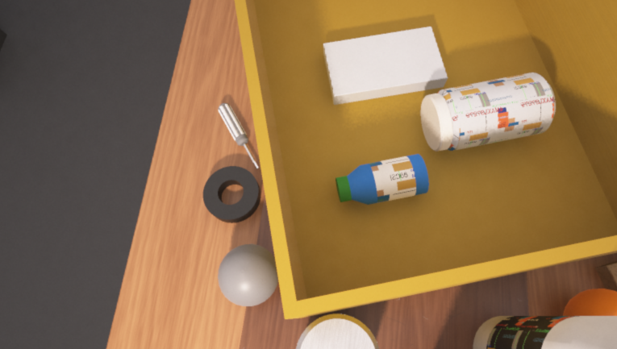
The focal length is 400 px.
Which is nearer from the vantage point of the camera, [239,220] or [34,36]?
[239,220]

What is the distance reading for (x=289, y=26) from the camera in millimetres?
590

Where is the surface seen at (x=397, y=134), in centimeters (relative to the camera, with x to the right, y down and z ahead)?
(11.7, -5.3, 52.3)

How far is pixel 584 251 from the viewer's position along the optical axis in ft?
0.989

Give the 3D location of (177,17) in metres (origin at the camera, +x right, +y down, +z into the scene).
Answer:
(-0.562, -0.677, 1.725)

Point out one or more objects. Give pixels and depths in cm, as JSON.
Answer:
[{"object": "screwdriver", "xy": [235, 128], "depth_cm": 52.7}, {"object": "bottle", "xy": [385, 180], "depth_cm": 45.4}, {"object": "jar", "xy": [487, 112], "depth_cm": 44.8}, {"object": "box", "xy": [384, 65], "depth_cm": 53.1}]

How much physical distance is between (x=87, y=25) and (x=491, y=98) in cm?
182.1

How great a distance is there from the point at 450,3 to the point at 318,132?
11.24 inches

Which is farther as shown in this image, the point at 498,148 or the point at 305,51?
the point at 305,51

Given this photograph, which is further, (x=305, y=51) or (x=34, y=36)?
(x=34, y=36)

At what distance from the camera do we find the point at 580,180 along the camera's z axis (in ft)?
1.605

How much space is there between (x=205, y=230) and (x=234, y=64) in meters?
0.243

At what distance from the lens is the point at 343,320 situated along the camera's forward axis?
35.1 centimetres

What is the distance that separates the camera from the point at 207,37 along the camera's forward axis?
598mm

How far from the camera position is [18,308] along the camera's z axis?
1.353 m

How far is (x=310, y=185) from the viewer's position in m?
0.506

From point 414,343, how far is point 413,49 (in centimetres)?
36.9

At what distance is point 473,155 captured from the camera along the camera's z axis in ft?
1.665
